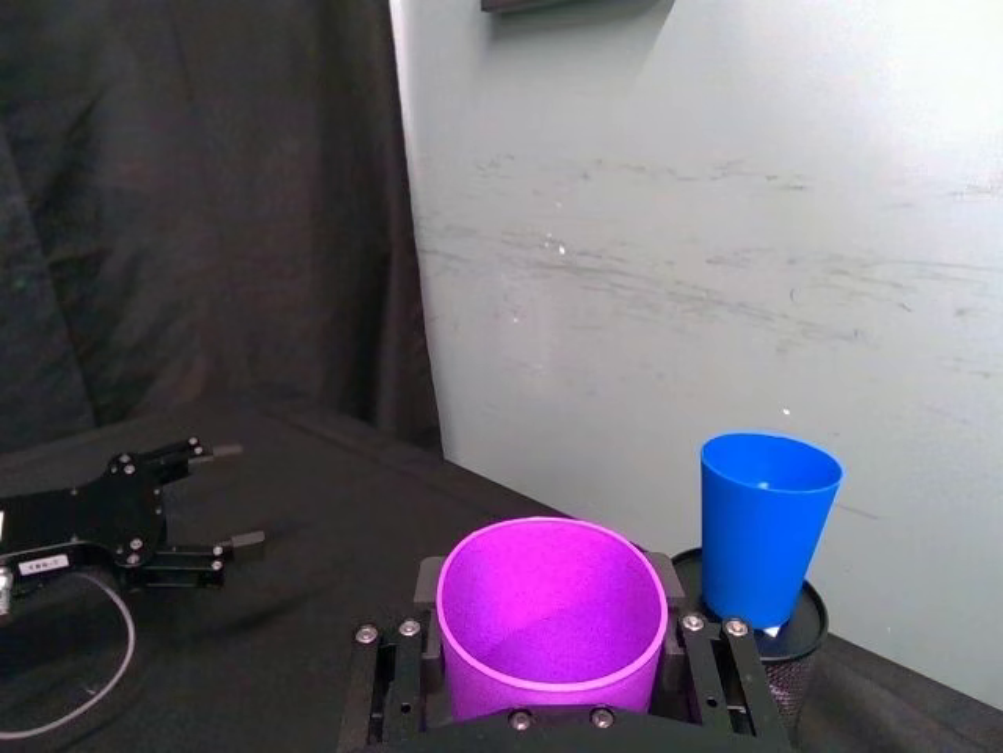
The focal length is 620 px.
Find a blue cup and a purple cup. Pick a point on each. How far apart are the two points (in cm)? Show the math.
Blue cup: pixel (767, 526), depth ≈ 27.3 cm
Purple cup: pixel (549, 620), depth ≈ 16.9 cm
Difference in the image plane ≈ 10.5 cm
Depth difference = 27.3 − 16.9 = 10.4 cm
Total distance = √(difference in the image plane² + depth difference²) = √(10.5² + 10.4²) = 14.8 cm
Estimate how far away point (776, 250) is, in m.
0.641
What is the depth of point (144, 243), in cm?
74.1
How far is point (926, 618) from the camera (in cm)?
63.8
